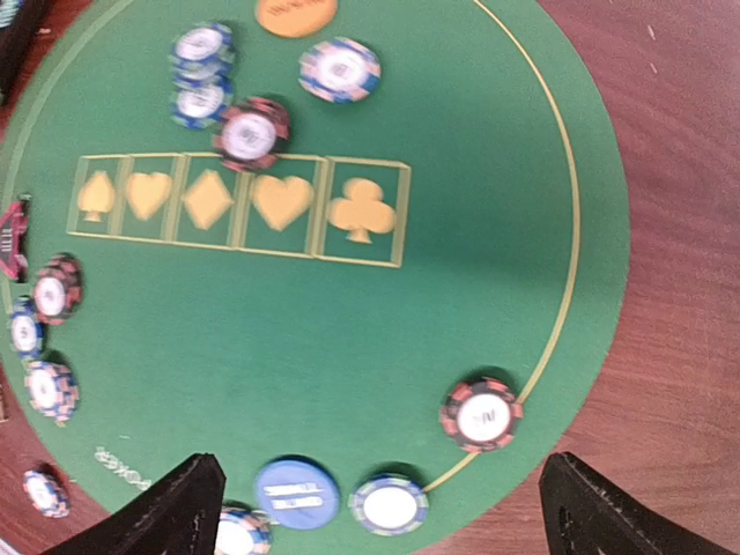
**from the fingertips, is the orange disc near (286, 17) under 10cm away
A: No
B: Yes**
A: No

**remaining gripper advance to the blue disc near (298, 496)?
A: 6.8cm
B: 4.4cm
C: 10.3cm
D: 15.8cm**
A: 6.8cm

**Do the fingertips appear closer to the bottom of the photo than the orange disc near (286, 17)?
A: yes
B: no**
A: yes

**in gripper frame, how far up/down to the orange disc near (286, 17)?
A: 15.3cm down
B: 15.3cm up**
B: 15.3cm up

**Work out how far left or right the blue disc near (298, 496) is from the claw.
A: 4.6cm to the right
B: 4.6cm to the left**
B: 4.6cm to the left

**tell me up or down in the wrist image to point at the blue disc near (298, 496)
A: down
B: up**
A: down

